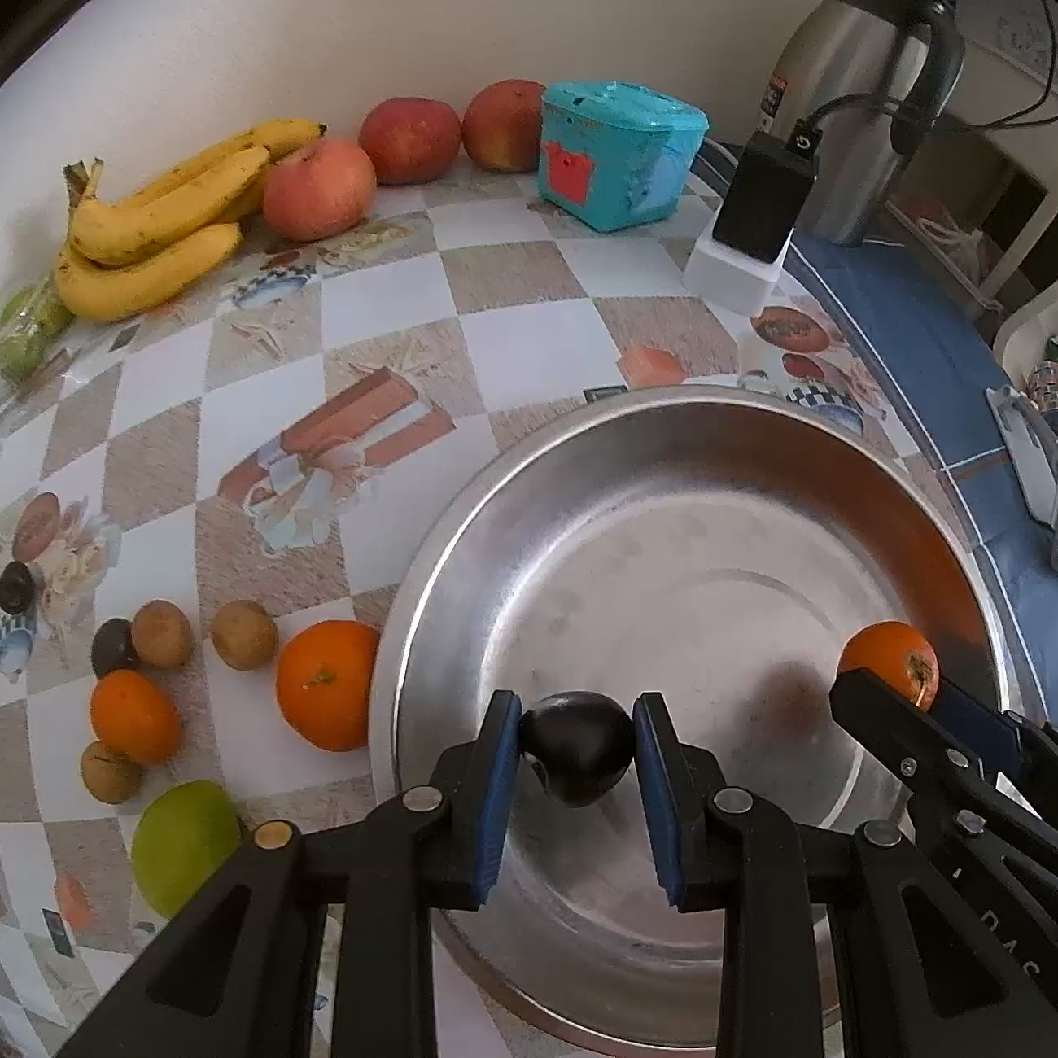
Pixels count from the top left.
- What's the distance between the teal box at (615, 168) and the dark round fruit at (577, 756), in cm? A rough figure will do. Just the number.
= 28
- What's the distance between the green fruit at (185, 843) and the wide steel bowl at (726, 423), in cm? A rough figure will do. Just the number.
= 24
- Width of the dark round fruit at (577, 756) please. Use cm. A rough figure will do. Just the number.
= 3
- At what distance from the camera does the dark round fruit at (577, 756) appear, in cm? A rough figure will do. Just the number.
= 11
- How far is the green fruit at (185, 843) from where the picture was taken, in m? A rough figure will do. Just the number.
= 0.10
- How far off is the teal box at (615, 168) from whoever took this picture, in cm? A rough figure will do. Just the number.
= 21
